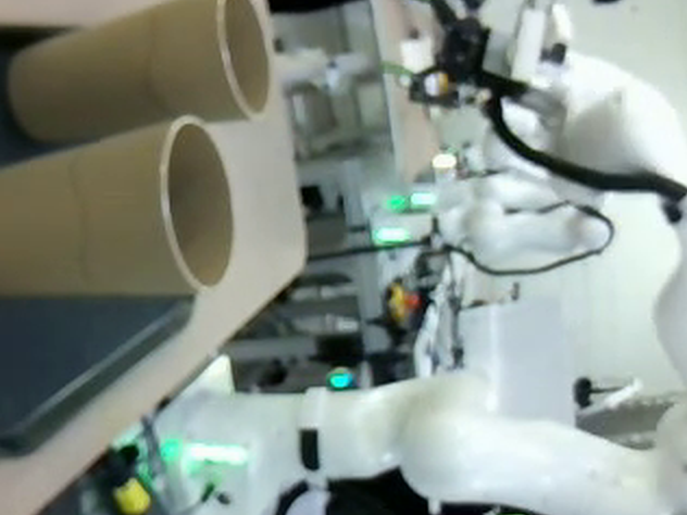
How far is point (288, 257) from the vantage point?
3.326 ft

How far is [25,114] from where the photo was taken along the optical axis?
47.7 cm

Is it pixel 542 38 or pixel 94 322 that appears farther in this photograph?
pixel 542 38

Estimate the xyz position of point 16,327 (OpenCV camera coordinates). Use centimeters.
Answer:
(-20.3, 4.4, 46.3)

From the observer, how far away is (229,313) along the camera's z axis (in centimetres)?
81.1

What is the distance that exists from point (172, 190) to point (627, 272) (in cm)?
451.0

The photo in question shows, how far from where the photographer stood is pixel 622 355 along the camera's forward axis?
15.423 feet

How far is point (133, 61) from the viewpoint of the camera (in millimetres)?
439

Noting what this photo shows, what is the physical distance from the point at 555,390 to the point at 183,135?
7.420 ft

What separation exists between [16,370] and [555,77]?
0.682 metres

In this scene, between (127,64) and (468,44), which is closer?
(127,64)

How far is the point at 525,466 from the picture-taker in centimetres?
91.5

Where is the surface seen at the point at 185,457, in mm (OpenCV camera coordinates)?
(-190, 248, 945)

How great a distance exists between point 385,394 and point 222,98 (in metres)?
0.621

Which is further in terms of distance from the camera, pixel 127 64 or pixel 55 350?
pixel 55 350

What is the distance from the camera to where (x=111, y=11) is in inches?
24.64

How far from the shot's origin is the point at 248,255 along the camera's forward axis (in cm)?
88.6

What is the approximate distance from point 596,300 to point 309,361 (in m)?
2.524

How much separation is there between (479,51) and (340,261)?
1479 millimetres

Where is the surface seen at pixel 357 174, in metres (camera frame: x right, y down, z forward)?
(0.047, -0.255, 2.459)

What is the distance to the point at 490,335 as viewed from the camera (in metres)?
2.467

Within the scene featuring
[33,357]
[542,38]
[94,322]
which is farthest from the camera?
[542,38]

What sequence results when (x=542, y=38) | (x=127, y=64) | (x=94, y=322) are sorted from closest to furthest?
(x=127, y=64)
(x=94, y=322)
(x=542, y=38)
